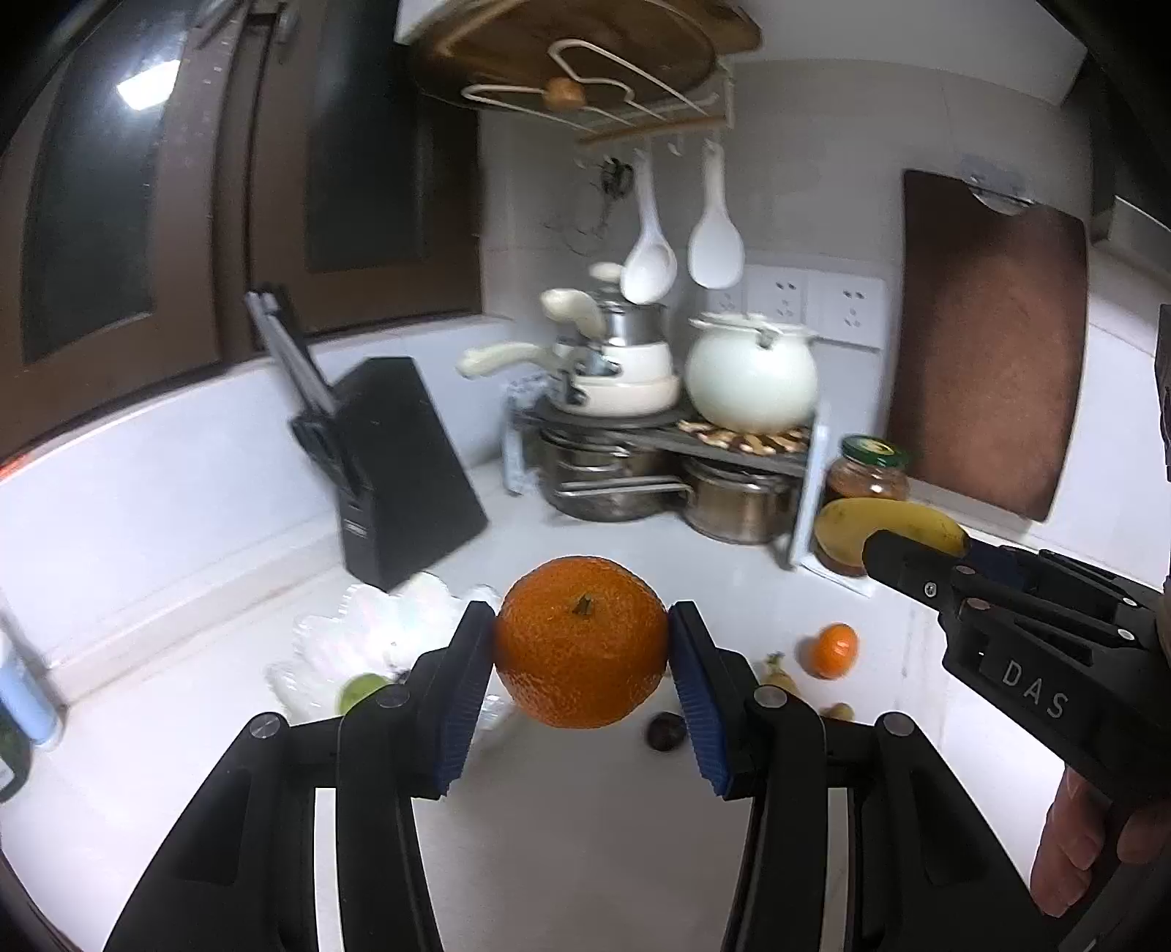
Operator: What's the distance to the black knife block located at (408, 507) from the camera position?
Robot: It's roughly 44.1 centimeters from the lens.
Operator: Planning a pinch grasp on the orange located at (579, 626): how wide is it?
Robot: Just about 4.3 centimeters.
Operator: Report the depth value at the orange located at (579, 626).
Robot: I'd estimate 10.1 centimeters.
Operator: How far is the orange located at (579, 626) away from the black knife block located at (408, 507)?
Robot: Somewhere around 38.3 centimeters.
